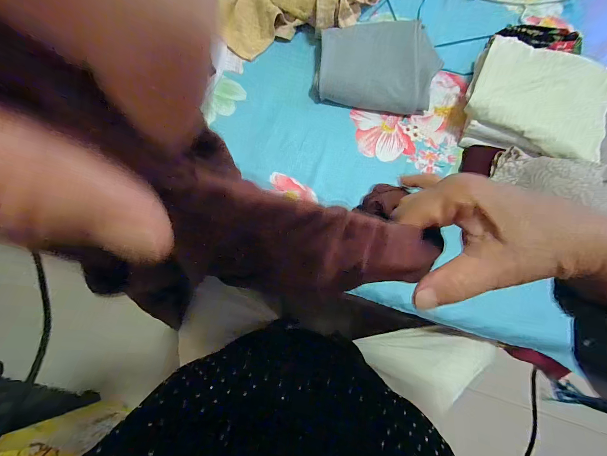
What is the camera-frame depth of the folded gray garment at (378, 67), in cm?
61.7
